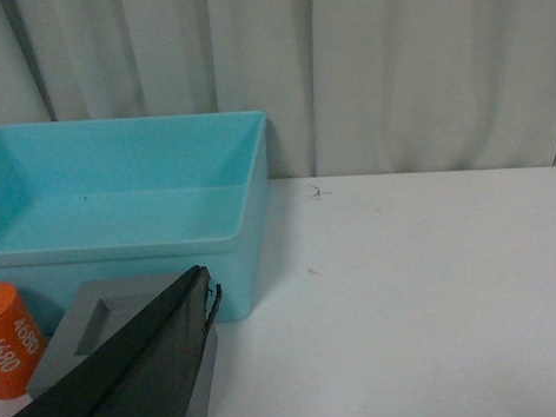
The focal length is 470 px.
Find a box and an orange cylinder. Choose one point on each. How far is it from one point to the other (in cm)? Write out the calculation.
Box: pixel (119, 187), depth ≈ 59.1 cm
Orange cylinder: pixel (0, 337), depth ≈ 33.1 cm
Difference across the image ≈ 10.1 cm
Depth difference = 59.1 − 33.1 = 26.0 cm
Distance = √(difference across the image² + depth difference²) = √(10.1² + 26.0²) = 27.9 cm
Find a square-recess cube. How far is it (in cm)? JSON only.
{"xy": [107, 318], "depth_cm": 33.8}
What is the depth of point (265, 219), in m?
0.543
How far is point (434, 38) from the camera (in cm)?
52.0
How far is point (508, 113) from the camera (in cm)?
57.5
